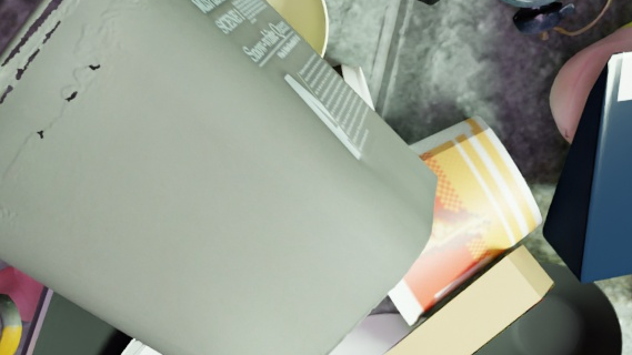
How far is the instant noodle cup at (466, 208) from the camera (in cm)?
75.1
